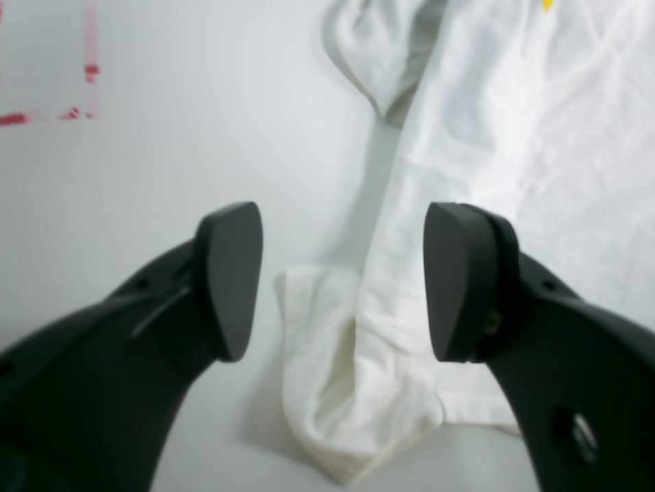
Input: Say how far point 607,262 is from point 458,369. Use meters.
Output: 0.137 meters or so.
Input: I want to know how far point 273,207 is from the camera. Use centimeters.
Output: It's 27.7 centimeters away.
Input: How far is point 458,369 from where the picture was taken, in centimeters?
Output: Close to 25.1 centimeters.
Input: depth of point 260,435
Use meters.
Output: About 0.244 meters.
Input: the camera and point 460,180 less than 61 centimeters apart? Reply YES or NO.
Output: YES.
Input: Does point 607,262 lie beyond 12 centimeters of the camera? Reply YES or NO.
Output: YES.
